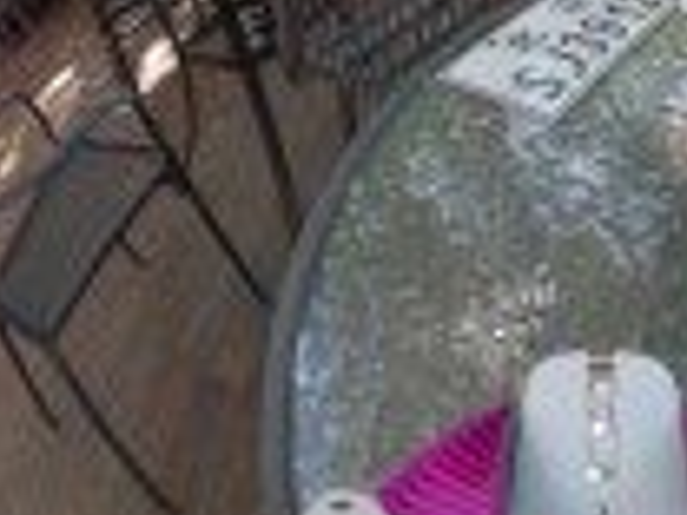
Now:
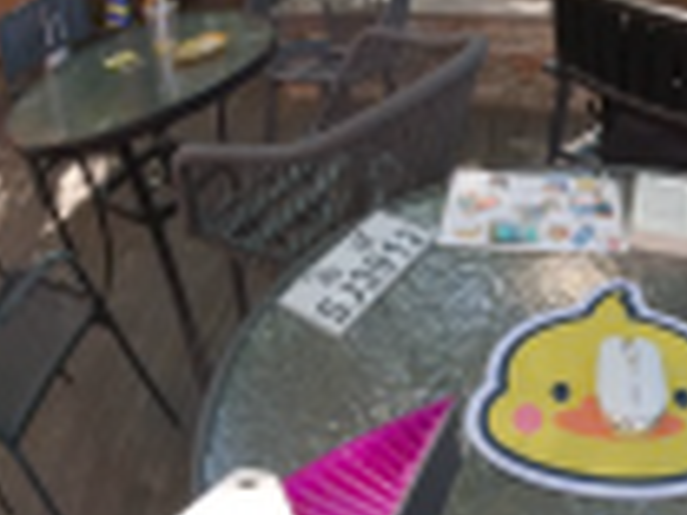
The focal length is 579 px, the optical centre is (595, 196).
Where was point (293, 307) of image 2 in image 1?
[469, 80]
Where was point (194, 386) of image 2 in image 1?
[288, 248]
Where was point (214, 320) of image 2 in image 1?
[317, 181]
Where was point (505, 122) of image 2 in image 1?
out of view
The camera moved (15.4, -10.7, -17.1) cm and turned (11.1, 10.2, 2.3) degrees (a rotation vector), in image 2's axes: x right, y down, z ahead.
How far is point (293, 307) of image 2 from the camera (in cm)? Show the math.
In image 1: (469, 80)
Lens distortion: too large to triangulate
Estimated depth: about 50.1 cm
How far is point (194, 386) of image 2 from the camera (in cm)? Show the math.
In image 1: (288, 248)
Lens distortion: too large to triangulate
Estimated depth: about 113.7 cm
